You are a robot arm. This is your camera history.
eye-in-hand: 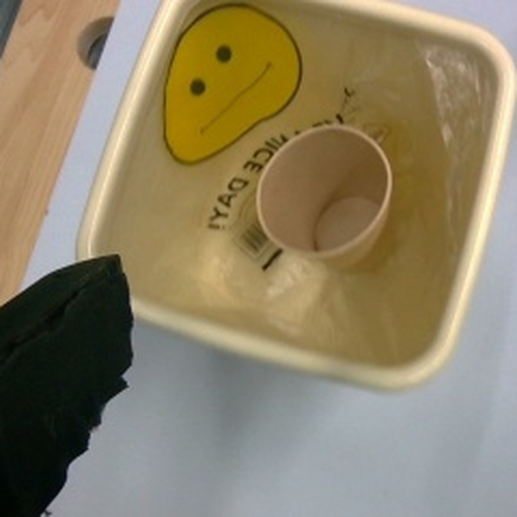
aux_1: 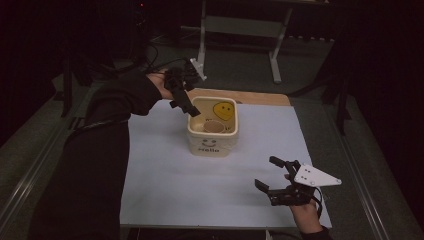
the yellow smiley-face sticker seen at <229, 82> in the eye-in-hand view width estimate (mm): 72
